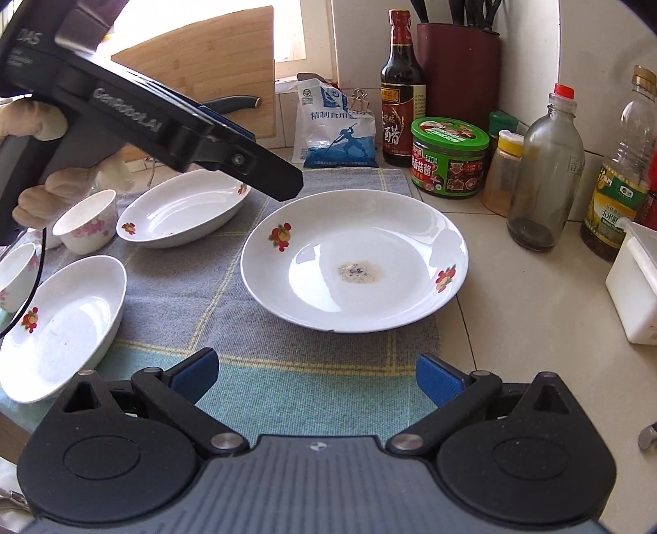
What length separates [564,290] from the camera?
0.216 metres

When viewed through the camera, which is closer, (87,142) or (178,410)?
(178,410)

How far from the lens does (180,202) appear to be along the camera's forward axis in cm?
39.1

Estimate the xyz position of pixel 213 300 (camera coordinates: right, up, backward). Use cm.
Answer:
(-8.9, -1.5, -24.9)

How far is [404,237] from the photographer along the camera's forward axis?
0.271m

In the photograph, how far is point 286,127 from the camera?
51.0cm

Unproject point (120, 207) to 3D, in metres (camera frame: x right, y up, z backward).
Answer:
(-0.337, 0.128, -0.430)

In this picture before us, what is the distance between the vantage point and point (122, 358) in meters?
0.208

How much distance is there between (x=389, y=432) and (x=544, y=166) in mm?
256

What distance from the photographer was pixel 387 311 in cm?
21.1

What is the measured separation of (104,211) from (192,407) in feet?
1.188

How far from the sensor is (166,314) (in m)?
0.241

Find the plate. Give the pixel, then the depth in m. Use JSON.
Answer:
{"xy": [353, 262], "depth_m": 0.261}

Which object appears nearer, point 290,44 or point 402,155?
point 402,155

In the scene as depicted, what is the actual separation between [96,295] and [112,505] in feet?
1.002

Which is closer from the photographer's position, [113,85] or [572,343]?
[113,85]

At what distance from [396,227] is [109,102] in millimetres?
253

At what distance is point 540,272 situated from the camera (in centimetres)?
23.6
